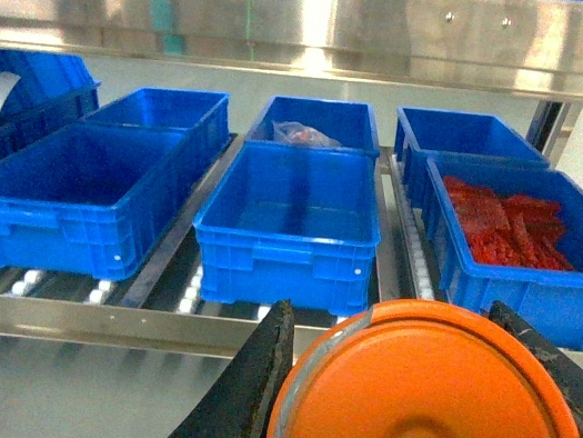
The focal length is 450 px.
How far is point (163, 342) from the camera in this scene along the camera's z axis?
0.824 m

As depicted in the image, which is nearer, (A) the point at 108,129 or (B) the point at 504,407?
(B) the point at 504,407

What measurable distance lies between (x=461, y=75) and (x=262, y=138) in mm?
842

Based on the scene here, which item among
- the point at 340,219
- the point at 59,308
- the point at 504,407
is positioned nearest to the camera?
the point at 504,407

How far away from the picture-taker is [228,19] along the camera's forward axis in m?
0.470

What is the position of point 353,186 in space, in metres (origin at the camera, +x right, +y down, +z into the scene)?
(0.159, -0.084, 1.136)

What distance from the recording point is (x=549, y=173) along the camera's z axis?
1.064 meters

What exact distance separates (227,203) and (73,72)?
887mm

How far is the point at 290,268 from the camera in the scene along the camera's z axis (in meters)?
0.784

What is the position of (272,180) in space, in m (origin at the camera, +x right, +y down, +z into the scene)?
(-0.048, -0.099, 1.156)

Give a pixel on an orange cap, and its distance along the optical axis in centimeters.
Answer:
(424, 401), 6.4 centimeters

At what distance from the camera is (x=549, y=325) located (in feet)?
2.470

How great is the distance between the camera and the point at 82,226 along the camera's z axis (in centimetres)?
82.5

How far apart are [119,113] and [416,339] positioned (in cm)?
151.4

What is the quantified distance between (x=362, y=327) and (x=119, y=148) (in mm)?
1242

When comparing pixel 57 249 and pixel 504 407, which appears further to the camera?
pixel 57 249

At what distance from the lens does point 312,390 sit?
68mm

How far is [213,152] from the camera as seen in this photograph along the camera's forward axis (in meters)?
1.417
